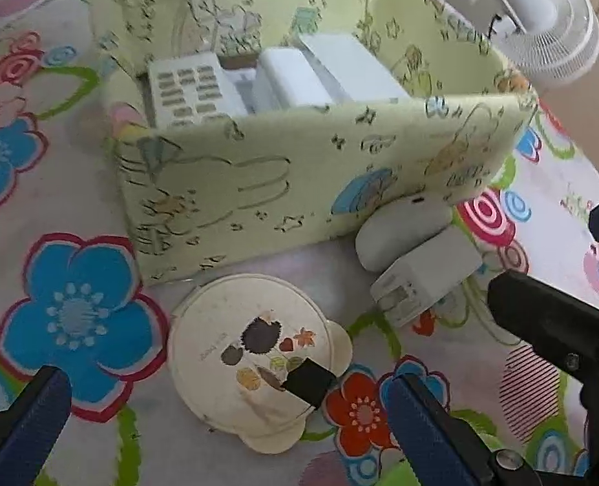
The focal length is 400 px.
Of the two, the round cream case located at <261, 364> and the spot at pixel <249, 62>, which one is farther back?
The spot at pixel <249, 62> is the more distant one.

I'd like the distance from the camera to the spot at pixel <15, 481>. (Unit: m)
It's 0.058 metres away.

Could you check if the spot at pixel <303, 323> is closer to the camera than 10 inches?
Yes

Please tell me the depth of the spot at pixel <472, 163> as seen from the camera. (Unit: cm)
It's roughly 18.7 centimetres from the lens.

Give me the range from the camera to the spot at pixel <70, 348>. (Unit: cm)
Roughly 15.1 centimetres from the viewpoint.

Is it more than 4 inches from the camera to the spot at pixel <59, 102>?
Yes

